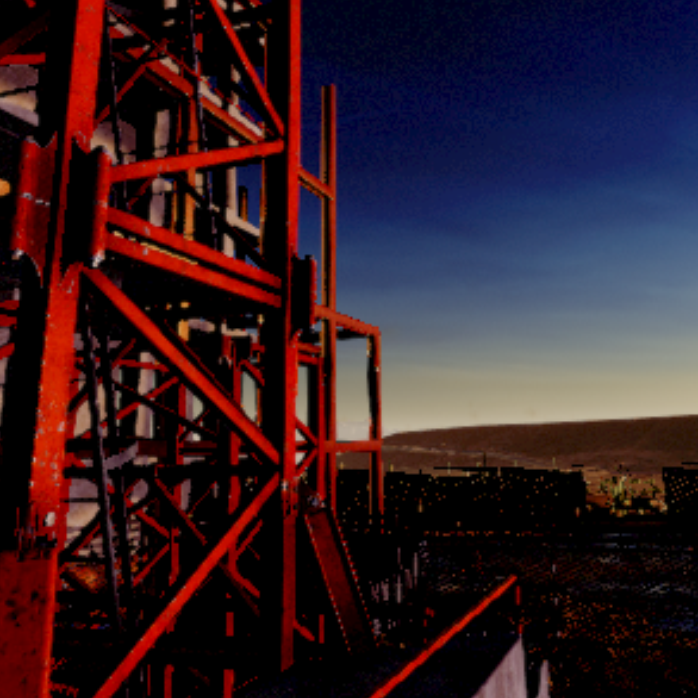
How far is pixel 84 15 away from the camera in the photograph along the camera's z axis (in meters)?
3.77

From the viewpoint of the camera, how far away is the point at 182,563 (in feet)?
42.7

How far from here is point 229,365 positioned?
8985 mm

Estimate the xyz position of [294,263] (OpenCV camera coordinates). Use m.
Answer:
(-0.41, -0.69, 5.80)

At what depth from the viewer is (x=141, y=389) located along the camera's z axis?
21.7 m

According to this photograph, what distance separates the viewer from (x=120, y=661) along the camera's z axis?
4.06 meters

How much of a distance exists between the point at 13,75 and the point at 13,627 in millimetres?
23714

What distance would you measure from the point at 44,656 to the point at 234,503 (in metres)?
5.83

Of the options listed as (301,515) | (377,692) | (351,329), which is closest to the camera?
(377,692)

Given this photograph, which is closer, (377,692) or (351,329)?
(377,692)

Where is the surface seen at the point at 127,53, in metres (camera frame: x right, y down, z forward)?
(-4.64, -6.26, 15.55)

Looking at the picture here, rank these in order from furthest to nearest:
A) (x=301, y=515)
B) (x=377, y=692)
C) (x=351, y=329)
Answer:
1. (x=351, y=329)
2. (x=301, y=515)
3. (x=377, y=692)

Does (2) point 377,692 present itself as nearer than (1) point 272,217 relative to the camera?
Yes

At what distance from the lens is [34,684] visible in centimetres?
304

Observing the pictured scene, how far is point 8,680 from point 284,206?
368 centimetres

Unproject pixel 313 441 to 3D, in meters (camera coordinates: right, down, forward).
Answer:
(-0.47, 1.19, 10.93)

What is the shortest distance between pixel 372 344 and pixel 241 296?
896 inches

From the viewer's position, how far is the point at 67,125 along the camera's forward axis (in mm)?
3659

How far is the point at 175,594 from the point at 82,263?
74.6 inches

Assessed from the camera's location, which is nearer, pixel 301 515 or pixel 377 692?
pixel 377 692

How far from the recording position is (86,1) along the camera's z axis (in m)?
3.79

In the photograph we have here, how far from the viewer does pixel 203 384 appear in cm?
476

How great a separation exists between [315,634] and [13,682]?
8.13 meters
